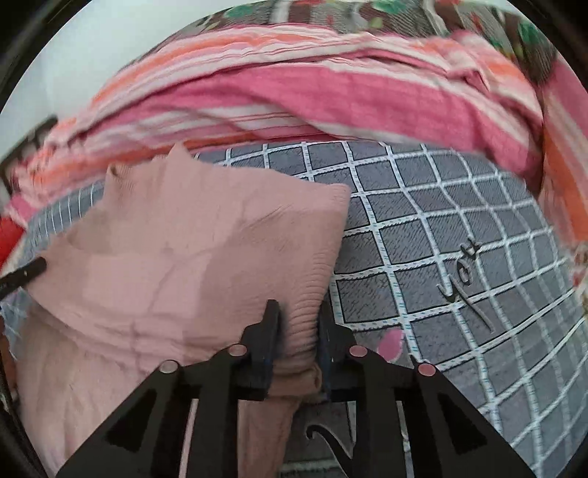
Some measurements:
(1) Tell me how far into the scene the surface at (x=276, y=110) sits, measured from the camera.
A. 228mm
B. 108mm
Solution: A. 228mm
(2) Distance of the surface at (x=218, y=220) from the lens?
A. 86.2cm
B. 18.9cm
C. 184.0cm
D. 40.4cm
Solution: B. 18.9cm
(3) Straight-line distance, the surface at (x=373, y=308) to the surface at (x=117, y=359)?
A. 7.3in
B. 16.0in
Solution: A. 7.3in
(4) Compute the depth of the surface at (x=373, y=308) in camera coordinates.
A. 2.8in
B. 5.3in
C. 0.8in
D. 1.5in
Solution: B. 5.3in
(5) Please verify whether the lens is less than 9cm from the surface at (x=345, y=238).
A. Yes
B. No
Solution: B. No
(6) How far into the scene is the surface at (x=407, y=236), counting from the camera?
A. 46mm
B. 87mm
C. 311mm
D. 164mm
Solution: D. 164mm
